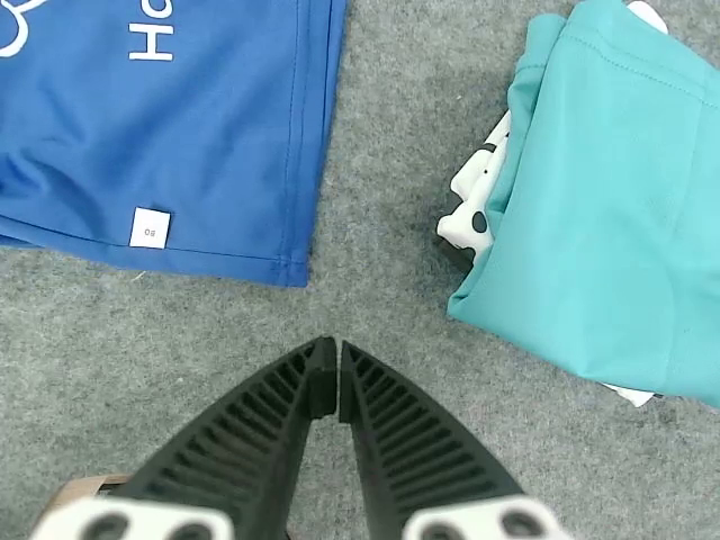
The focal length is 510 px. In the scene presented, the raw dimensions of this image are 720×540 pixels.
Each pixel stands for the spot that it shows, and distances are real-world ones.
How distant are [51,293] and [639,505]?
1.104ft

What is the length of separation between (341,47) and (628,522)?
0.313 meters

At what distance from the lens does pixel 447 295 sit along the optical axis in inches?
10.75

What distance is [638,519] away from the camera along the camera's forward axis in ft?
0.982

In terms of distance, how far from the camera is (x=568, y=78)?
9.01 inches

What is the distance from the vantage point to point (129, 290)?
23.8cm

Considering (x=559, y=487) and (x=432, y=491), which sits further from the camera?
(x=559, y=487)

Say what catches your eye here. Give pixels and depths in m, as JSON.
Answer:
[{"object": "blue shirt", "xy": [169, 124], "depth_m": 0.233}, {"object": "small white label", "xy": [150, 227], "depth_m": 0.233}, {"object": "teal shirt", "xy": [608, 204], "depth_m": 0.233}]

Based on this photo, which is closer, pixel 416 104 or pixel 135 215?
pixel 135 215

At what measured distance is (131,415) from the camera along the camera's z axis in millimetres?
236

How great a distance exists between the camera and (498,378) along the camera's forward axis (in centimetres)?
28.0

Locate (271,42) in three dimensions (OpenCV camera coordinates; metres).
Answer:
(-0.047, -0.109, 0.243)

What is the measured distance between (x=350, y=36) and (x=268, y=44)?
0.151 feet

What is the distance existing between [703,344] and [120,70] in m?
0.297

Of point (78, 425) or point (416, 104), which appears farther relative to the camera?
point (416, 104)

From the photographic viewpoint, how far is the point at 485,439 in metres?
0.278

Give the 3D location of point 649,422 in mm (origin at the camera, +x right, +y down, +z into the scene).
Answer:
(165, 90, 302)

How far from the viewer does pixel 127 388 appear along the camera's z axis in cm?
23.6
